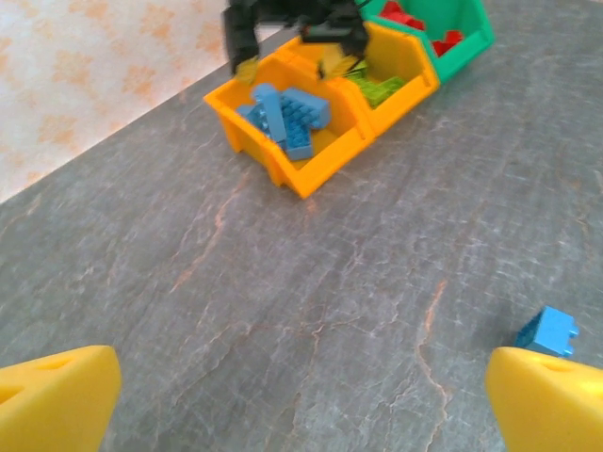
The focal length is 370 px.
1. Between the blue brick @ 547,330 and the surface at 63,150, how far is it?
65.5 cm.
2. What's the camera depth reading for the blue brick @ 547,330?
26.4 cm.
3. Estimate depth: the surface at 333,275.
38.6 cm.
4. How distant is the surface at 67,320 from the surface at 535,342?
45.1 cm.
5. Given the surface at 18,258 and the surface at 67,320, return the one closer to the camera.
The surface at 67,320.
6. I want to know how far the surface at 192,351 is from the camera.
36.5 cm.
